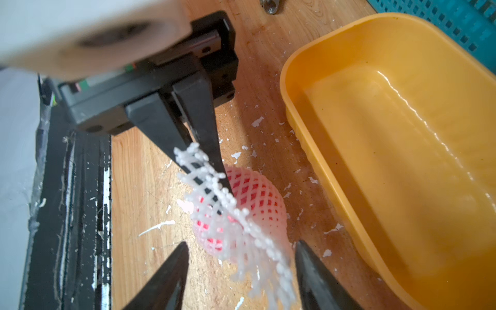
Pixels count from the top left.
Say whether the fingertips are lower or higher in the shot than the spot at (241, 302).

higher

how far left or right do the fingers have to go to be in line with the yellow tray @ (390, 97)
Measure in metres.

right: 0.187 m

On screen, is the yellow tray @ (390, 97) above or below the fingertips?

above

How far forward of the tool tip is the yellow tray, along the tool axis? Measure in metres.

0.166 m

